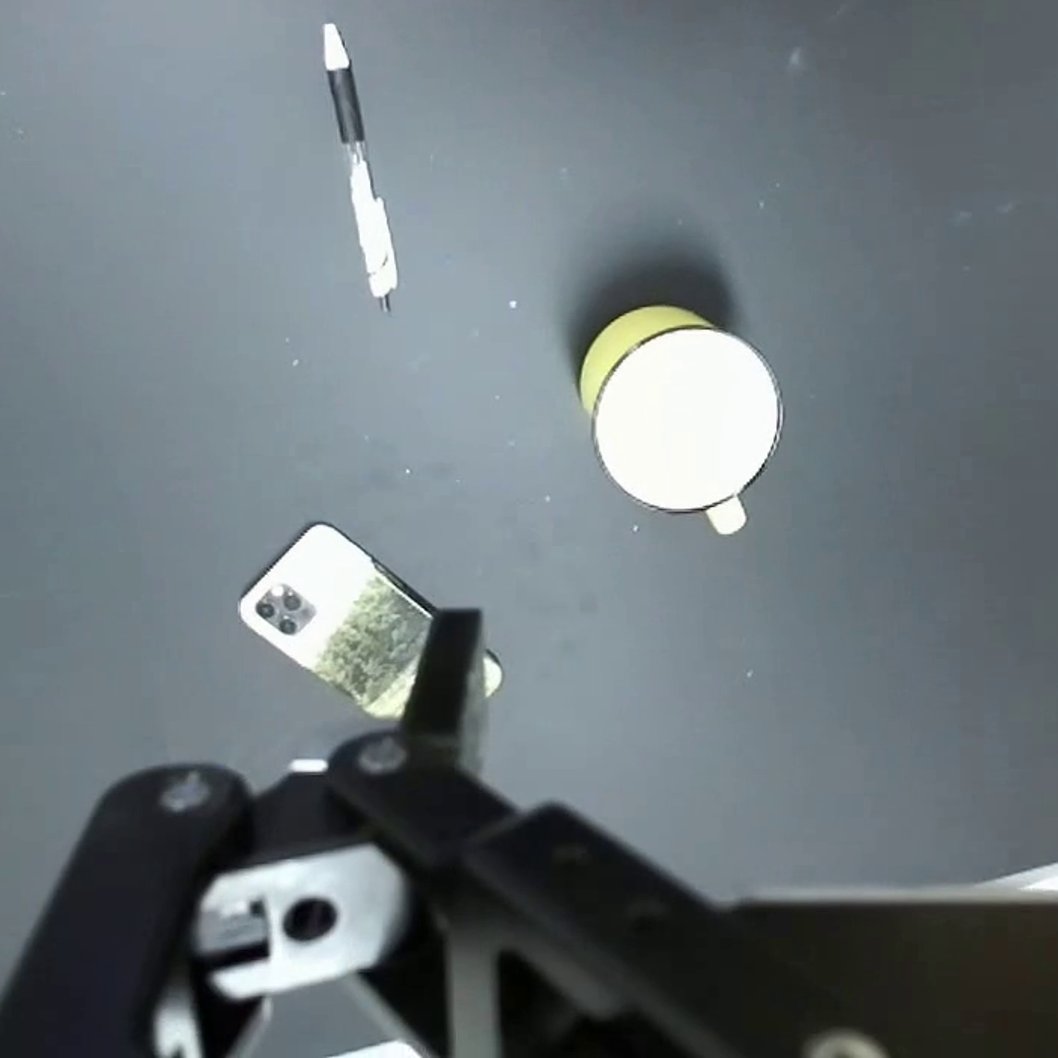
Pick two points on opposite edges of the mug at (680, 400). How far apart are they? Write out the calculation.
Physical span ≈ 9.4 cm
Opposite edges: (640, 502), (710, 325)
Apparent span = sqrt((710 - 640)^2 + (502 - 325)^2) = 190 px
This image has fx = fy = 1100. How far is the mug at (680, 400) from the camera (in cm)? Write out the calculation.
Depth = focal length * physical span / apparent span = 1100 * 9.4 / 190 = 54.4 cm
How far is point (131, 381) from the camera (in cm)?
58.7
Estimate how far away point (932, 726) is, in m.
0.75
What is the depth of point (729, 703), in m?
0.72
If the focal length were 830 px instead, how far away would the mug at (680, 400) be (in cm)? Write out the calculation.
Depth = focal length * physical span / apparent span = 830 * 9.4 / 190 = 41.1 cm
